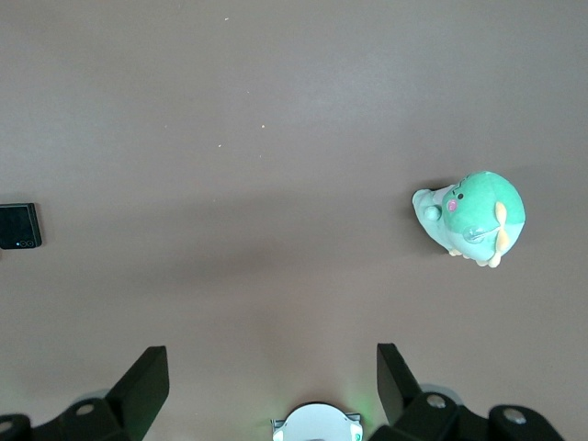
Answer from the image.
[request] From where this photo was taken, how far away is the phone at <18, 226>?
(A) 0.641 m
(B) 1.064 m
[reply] A
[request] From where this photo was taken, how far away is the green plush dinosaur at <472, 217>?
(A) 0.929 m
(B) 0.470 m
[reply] B
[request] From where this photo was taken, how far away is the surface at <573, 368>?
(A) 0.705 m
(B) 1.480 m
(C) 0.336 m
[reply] A
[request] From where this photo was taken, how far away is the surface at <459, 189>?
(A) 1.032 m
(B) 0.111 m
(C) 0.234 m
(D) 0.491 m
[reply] D
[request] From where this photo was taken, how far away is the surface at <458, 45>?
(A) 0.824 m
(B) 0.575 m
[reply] B
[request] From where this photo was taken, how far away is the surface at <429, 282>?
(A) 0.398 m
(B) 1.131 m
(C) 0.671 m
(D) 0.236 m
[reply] C
